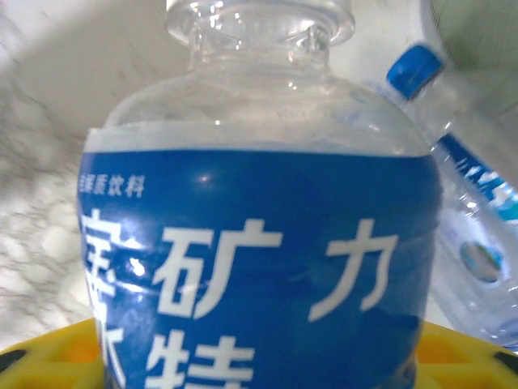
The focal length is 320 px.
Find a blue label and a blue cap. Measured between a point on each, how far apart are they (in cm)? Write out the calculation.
Blue label: at (503, 196), depth ≈ 17.5 cm
Blue cap: at (418, 65), depth ≈ 19.3 cm
Offset across the image ≈ 8.9 cm
Depth offset = 19.3 − 17.5 = 1.8 cm
Total distance = √(offset across the image² + depth offset²) = √(8.9² + 1.8²) = 9.1 cm
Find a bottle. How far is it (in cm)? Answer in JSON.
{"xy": [216, 255], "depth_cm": 4.9}
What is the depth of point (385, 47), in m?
0.240
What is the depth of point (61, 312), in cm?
22.0
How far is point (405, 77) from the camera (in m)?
0.197
